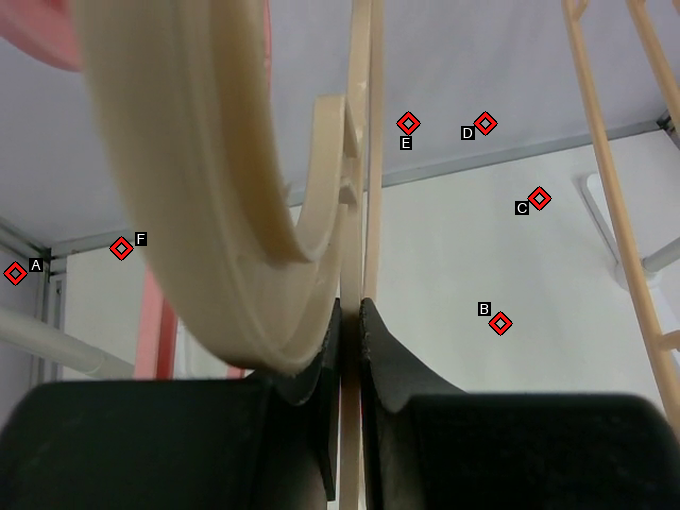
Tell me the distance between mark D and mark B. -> around 13.0 in
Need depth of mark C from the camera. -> around 28.4 in
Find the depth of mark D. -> around 27.2 in
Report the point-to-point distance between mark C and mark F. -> around 28.2 in
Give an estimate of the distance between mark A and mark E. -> around 26.0 in
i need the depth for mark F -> around 27.0 in
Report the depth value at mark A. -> around 25.4 in
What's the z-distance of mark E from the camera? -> around 25.5 in
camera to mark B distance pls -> around 24.6 in
